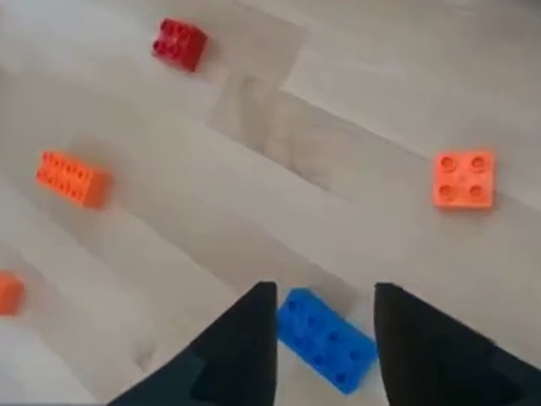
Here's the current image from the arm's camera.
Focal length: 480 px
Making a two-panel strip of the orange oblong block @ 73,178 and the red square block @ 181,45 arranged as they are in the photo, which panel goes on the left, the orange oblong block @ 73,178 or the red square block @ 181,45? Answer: the orange oblong block
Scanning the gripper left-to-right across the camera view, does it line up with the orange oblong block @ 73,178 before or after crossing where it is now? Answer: before
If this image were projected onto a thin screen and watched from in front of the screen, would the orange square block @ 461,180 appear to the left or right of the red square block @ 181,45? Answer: right
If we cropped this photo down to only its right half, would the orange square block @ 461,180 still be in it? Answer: yes
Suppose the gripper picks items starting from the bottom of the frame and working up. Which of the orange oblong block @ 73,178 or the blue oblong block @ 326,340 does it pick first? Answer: the blue oblong block
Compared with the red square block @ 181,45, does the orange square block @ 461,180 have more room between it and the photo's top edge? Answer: yes
